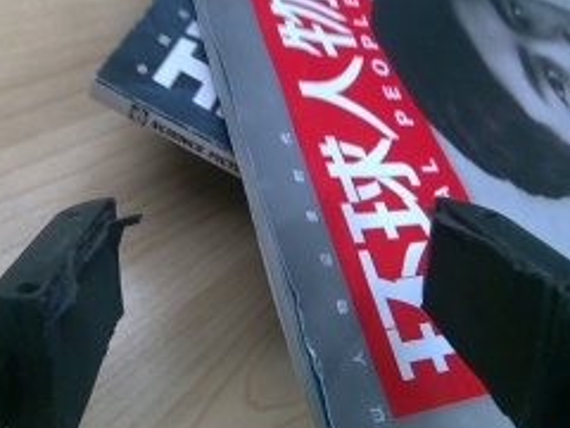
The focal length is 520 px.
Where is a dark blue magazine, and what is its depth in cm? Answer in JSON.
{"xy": [184, 74], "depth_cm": 13.9}
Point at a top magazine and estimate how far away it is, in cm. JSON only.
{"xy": [478, 98], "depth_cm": 17.1}
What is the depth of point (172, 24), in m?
0.146
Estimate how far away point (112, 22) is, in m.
0.212
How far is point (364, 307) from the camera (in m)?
0.115
